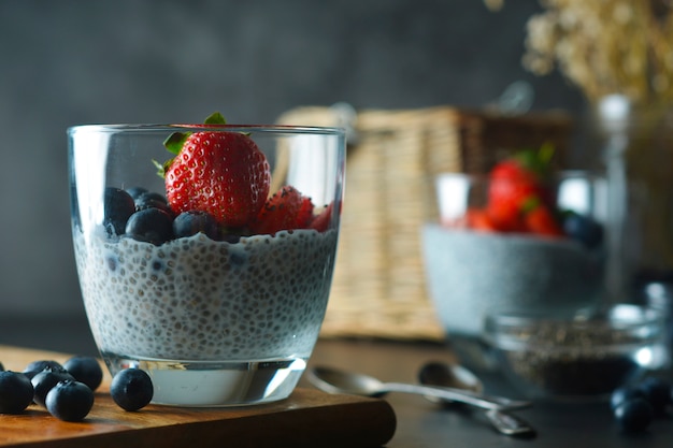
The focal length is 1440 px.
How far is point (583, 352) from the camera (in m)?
0.573
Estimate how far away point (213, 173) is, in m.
0.447
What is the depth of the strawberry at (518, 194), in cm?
68.3
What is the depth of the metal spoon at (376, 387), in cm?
56.8
